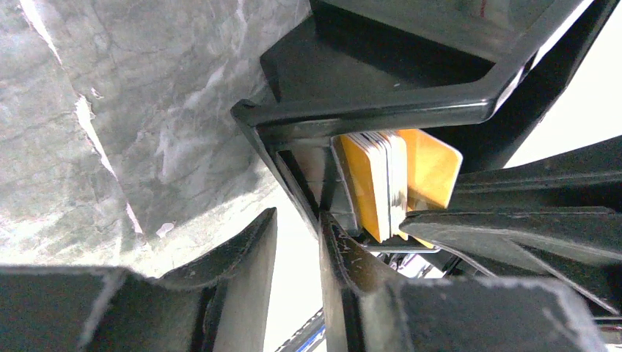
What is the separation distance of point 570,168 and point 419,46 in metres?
0.069

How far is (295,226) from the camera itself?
213 mm

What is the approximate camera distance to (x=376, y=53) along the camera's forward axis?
0.317 ft

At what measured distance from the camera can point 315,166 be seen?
11.0 cm

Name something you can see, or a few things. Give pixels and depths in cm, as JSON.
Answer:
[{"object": "box wall", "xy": [293, 176], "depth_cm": 11.5}]

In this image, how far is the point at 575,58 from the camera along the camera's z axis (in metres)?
0.172

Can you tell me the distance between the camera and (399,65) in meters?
0.091

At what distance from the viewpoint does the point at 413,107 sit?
7.6 centimetres

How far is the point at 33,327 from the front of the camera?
1.18 inches

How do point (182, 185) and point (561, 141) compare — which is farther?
point (561, 141)

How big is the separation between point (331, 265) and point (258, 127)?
4.3 centimetres

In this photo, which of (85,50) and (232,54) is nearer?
(85,50)

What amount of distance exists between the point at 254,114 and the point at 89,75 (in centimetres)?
4.3

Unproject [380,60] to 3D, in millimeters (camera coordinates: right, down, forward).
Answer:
(21, -35, 94)

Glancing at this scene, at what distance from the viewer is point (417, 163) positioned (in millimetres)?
106

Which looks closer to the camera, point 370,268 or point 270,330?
point 370,268

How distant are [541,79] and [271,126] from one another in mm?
184

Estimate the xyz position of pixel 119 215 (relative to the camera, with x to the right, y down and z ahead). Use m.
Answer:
(-0.067, 0.013, 0.111)
